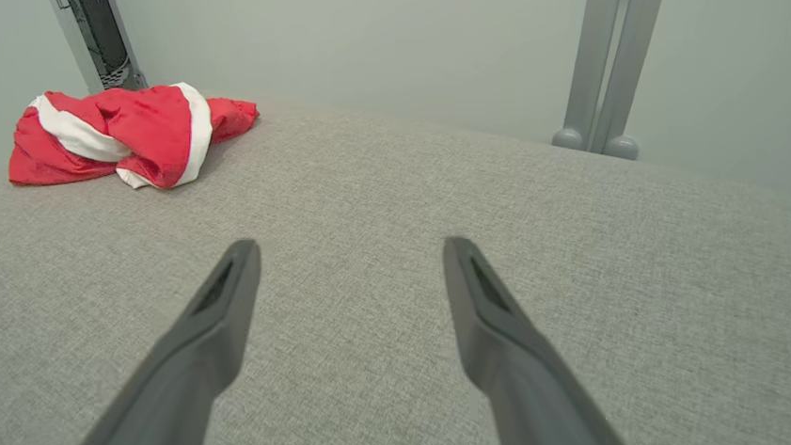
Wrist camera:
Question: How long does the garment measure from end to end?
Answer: It measures roughly 209 mm.

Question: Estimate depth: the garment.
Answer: 363 mm from the camera.

